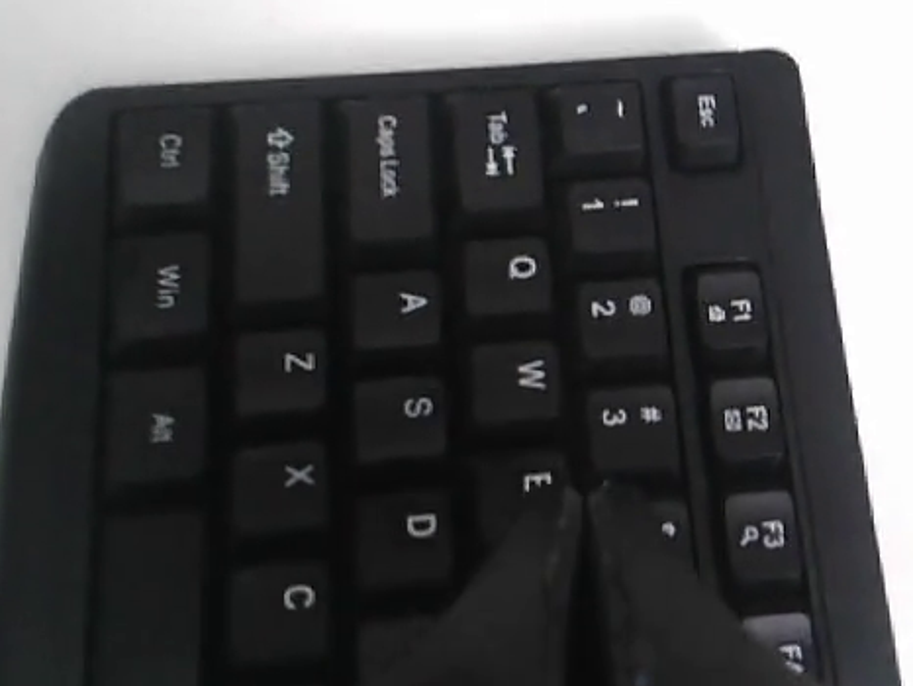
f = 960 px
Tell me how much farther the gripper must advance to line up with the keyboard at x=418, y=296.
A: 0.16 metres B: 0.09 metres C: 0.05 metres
C: 0.05 metres

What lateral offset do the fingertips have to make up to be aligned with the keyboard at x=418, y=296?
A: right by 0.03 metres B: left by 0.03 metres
B: left by 0.03 metres

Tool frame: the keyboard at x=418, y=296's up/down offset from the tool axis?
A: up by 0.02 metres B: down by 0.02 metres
A: up by 0.02 metres

